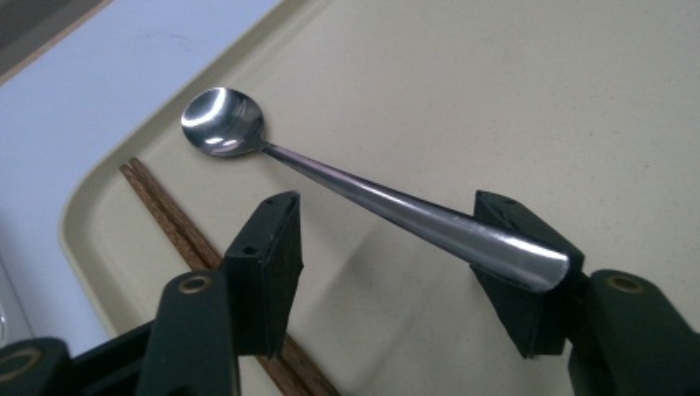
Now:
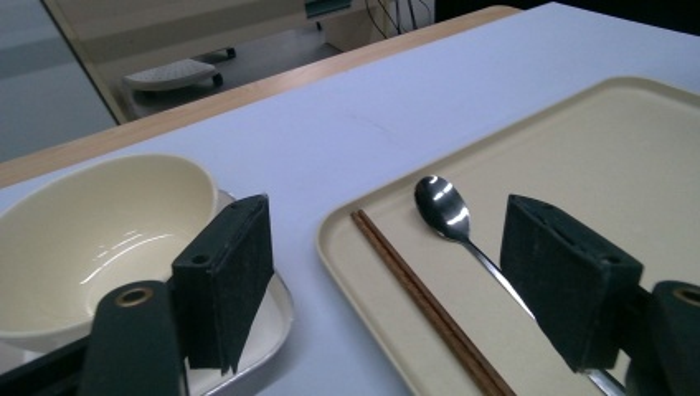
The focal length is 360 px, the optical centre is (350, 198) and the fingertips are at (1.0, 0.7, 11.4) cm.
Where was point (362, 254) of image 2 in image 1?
[136, 219]
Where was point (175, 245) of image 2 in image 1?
out of view
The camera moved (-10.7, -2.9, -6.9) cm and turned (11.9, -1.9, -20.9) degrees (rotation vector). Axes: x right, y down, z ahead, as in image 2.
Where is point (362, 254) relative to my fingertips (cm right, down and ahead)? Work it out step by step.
Match in image 1: (136, 219)
Lens distortion: small
Corrected for the turn = (136, 219) rotated by (-11.9, 1.9, 20.9) degrees = (142, 217)
Shift in x = 142 − 362 = -220 px
Pixels from centre = 142 − 350 = -208 px
Depth = (focal length × move right − pixels from centre × move ahead) / shift = (360 × (-10.7) − (-208) × (-6.9)) / (-220) = (-3852 − 1435.2) / (-220) = -5287.2 / (-220) = 24.0 cm
Right of the camera = (x − centre x) × depth / focal length = (362 − 350) × 24.0 / 360 = 0.8 cm
Down from the camera = (y − centre y) × depth / focal length = (254 − 198) × 24.0 / 360 = 3.7 cm
From the fingertips = (right, down, depth) − fingertips = (0.8, 3.7, 24.0) − (1.0, 0.7, 11.4) = (-0.2, 3.0, 12.6) cm
Between the fingers? no
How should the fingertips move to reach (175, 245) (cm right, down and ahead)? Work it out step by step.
Match in image 1: out of view, so can't triangulate
Depth by eye ≈ 23.8 cm
Right of the camera = (x − centre x) × depth / focal length = (175 − 350) × 23.8 / 360 = -11.6 cm
Down from the camera = (y − centre y) × depth / focal length = (245 − 198) × 23.8 / 360 = 3.1 cm
From the fingertips = (right, down, depth) − fingertips = (-11.6, 3.1, 23.8) − (1.0, 0.7, 11.4) = (-12.6, 2.4, 12.4) cm
Between the fingers? no
